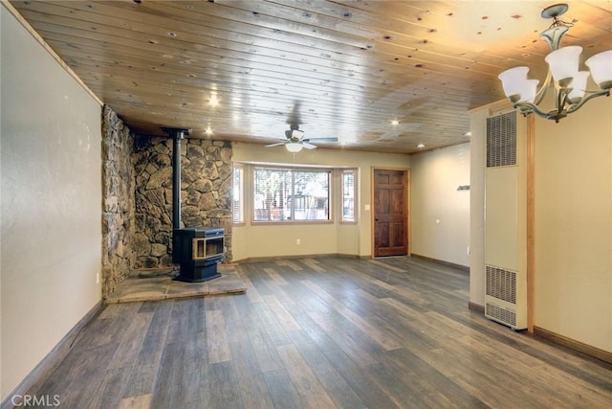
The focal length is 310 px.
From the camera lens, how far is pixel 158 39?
2.18 m

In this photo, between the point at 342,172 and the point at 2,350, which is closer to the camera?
the point at 2,350

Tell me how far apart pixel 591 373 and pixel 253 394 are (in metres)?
2.54

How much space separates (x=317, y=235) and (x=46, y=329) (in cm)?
524

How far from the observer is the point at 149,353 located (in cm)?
265

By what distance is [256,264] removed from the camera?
6.27 m

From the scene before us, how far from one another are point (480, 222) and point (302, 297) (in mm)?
2426

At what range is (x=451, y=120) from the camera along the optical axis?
433cm

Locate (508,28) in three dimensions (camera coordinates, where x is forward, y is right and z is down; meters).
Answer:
(2.03, 1.32, -1.15)

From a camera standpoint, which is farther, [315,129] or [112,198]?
[315,129]

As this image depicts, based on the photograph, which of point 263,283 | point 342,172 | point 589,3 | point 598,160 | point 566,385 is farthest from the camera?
point 342,172

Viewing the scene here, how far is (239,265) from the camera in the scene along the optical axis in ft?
20.2

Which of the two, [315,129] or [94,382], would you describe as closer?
[94,382]

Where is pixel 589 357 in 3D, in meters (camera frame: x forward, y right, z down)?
(2.60, 2.37, 1.28)

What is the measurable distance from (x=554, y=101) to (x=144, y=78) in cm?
384

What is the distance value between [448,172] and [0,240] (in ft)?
21.4

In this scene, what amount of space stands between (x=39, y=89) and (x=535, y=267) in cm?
455

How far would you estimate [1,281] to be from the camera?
1804 mm

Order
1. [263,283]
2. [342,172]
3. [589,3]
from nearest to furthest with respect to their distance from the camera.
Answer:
[589,3] < [263,283] < [342,172]

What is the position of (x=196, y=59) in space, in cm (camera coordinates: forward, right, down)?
(249, -88, -116)

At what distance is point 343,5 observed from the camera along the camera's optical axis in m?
1.80

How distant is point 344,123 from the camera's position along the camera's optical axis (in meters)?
4.50

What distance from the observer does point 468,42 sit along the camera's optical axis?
2217mm
